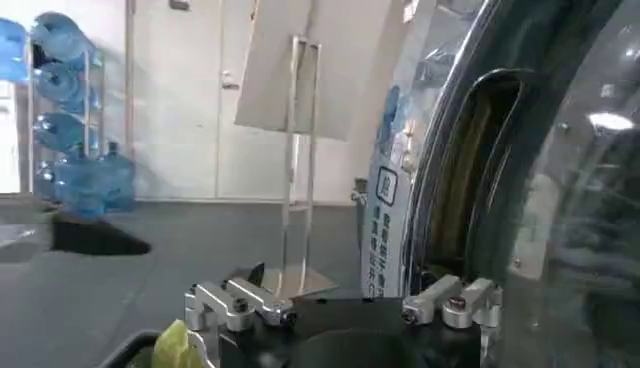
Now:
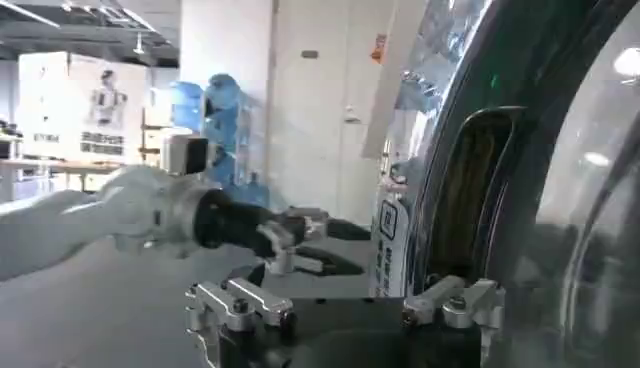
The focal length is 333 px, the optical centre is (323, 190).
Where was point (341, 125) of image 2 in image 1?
[219, 90]
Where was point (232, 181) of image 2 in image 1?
[82, 152]
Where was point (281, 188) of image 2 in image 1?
[149, 161]
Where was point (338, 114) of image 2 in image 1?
[215, 78]
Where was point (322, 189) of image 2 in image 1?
[199, 160]
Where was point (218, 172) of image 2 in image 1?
[60, 140]
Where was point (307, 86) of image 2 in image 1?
[177, 43]
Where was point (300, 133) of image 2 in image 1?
[170, 97]
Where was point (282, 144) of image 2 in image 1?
[148, 108]
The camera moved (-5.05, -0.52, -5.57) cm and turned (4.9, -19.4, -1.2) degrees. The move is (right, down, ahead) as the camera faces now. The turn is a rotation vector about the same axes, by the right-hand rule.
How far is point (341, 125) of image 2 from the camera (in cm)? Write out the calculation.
Match in image 1: (219, 90)
Lens distortion: small
Without the rotation = (219, 90) rotated by (-4.9, 19.4, 1.2) degrees = (338, 123)
Parallax in x = 338 - 341 = -3 px, too small to triangulate
Depth ≈ 311.1 cm
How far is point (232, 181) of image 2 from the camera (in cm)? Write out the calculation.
Match in image 1: (82, 152)
Lens distortion: small
Without the rotation = (82, 152) rotated by (-4.9, 19.4, 1.2) degrees = (226, 181)
Parallax in x = 226 - 232 = -6 px, too small to triangulate
Depth ≈ 269.2 cm
